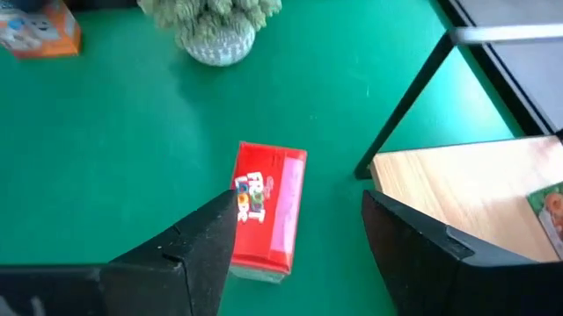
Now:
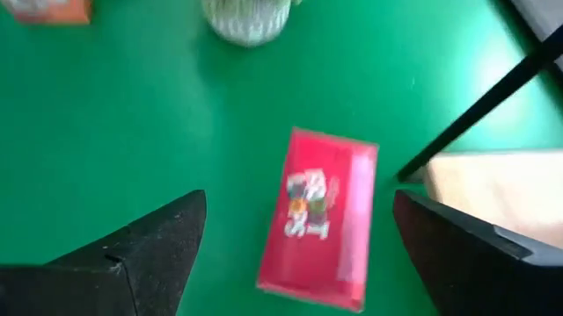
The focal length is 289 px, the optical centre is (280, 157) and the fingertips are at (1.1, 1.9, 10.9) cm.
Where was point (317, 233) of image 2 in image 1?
[256, 219]
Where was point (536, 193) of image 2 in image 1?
[464, 181]
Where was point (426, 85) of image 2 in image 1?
[380, 93]
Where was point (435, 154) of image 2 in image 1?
[377, 152]
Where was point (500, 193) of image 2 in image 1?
[433, 183]
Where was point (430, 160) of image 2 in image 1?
[373, 158]
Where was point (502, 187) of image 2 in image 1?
[436, 177]
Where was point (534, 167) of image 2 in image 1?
[462, 159]
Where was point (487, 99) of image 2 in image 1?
[406, 99]
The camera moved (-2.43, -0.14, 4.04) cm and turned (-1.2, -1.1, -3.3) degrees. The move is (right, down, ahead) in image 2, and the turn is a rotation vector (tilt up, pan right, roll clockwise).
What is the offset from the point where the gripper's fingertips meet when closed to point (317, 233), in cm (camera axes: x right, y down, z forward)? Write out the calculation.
Match in image 1: (256, 219)
Lens distortion: small
Without the rotation = (256, 219) rotated by (1.2, 1.1, 3.3) degrees = (258, 211)
Disparity in x = 258 - 317 = -59 px
Pixels from centre = 258 - 280 = -22 px
Depth = (focal length * move right - pixels from centre * move ahead) / disparity = (289 * (-2.43) - (-22) * 4.04) / (-59) = (-702.27 - (-88.88)) / (-59) = -613.39 / (-59) = 10.4 cm
Right of the camera = (x - centre x) * depth / focal length = (317 - 280) * 10.4 / 289 = 1.3 cm
Down from the camera = (y - centre y) * depth / focal length = (233 - 157) * 10.4 / 289 = 2.7 cm
From the fingertips = (right, down, depth) - fingertips = (1.3, 2.7, 10.4) - (1.1, 1.9, 10.9) = (0.2, 0.8, -0.5) cm
Between the fingers? yes
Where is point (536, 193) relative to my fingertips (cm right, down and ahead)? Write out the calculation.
Match in image 1: (464, 181)
Lens distortion: small
Without the rotation = (464, 181) rotated by (1.2, 1.1, 3.3) degrees = (470, 186)
Disparity in x = 470 - 536 = -66 px
Pixels from centre = 470 - 280 = 190 px
Depth = (focal length * move right - pixels from centre * move ahead) / disparity = (289 * (-2.43) - 190 * 4.04) / (-66) = (-702.27 - 767.6) / (-66) = -1469.87 / (-66) = 22.3 cm
Right of the camera ~ 20.1 cm
Down from the camera ~ 2.8 cm
From the fingertips = (right, down, depth) - fingertips = (20.1, 2.8, 22.3) - (1.1, 1.9, 10.9) = (19.0, 0.9, 11.4) cm
Between the fingers? no
